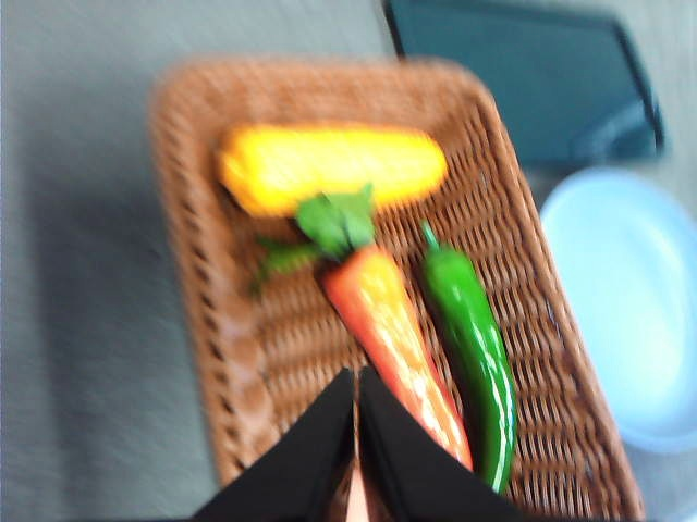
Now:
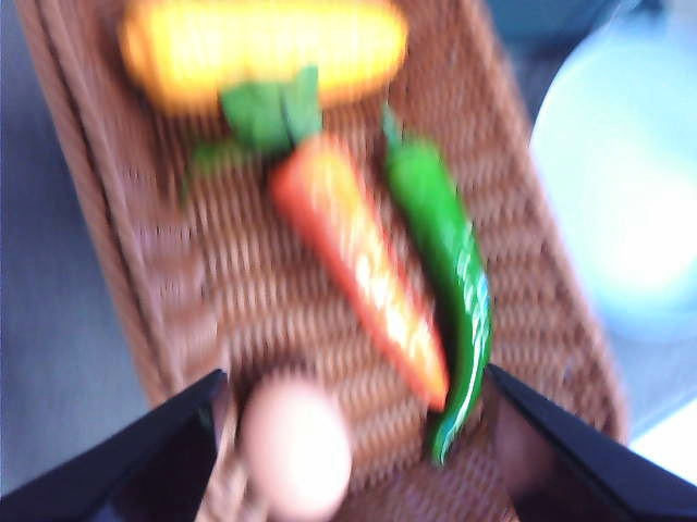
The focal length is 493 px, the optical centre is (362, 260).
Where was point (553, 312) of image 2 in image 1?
[575, 408]
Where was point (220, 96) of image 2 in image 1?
[298, 207]
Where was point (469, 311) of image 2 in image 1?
[497, 401]
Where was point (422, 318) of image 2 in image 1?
[453, 409]
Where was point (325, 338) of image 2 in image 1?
hidden
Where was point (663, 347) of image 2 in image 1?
[677, 449]
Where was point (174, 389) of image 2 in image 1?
[244, 462]
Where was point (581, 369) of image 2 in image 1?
[601, 463]
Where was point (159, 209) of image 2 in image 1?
[238, 297]
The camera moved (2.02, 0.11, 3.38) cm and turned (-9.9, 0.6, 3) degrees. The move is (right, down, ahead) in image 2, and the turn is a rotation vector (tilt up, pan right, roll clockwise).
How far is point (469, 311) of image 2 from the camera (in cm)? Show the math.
In image 1: (497, 401)
Lens distortion: small
Corrected for the turn = (497, 401) rotated by (9.9, -0.6, -3) degrees = (492, 305)
Shift in x = 492 − 469 = 23 px
Pixels from centre = 492 − 362 = 130 px
Depth = (focal length × move right − pixels from centre × move ahead) / shift = (493 × 2.02 − 130 × 3.38) / 23 = (995.86 − 439.4) / 23 = 556.46 / 23 = 24.2 cm
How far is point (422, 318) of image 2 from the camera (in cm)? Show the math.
In image 1: (453, 409)
Lens distortion: small
Corrected for the turn = (453, 409) rotated by (9.9, -0.6, -3) degrees = (450, 315)
Shift in x = 450 − 422 = 28 px
Pixels from centre = 450 − 362 = 88 px
Depth = (focal length × move right − pixels from centre × move ahead) / shift = (493 × 2.02 − 88 × 3.38) / 28 = (995.86 − 297.44) / 28 = 698.42 / 28 = 24.9 cm
